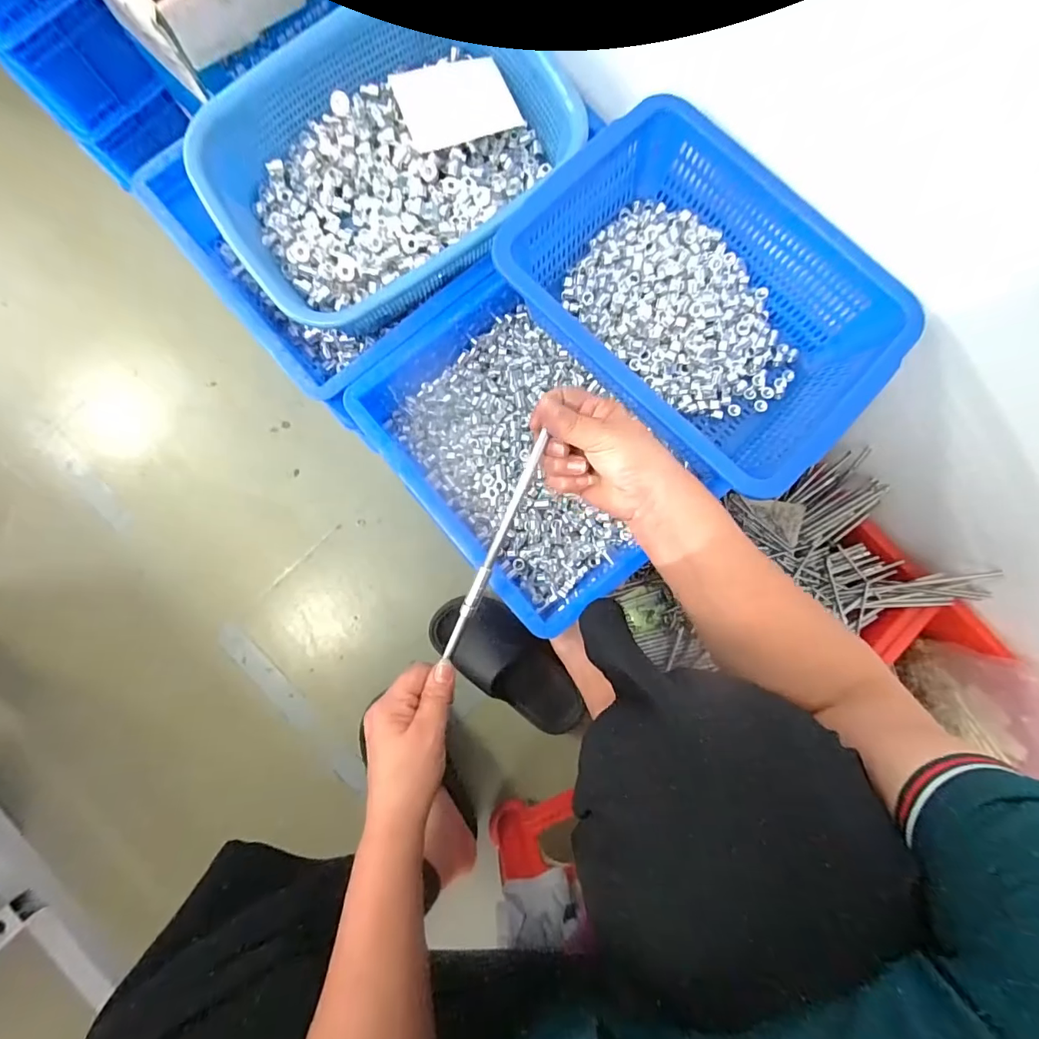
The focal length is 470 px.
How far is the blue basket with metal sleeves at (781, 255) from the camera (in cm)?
42.9
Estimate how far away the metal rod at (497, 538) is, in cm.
37.1
